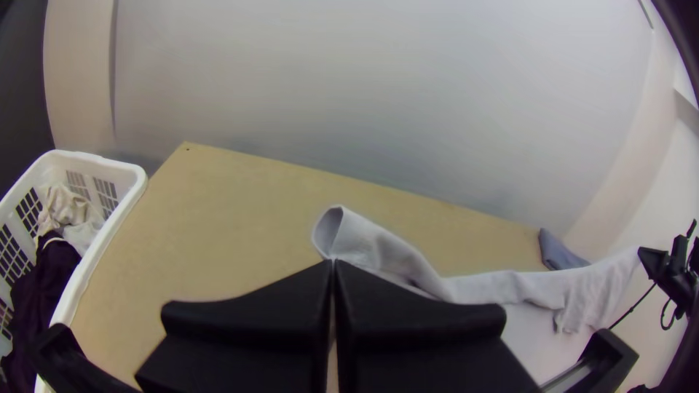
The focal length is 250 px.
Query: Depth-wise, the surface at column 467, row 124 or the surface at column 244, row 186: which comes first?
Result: surface at column 244, row 186
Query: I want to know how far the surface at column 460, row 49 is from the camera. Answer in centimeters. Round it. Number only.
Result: 44
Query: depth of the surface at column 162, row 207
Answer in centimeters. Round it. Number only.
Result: 32
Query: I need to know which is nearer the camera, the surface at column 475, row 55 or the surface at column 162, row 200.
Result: surface at column 162, row 200
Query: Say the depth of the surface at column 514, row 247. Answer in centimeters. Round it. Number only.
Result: 50
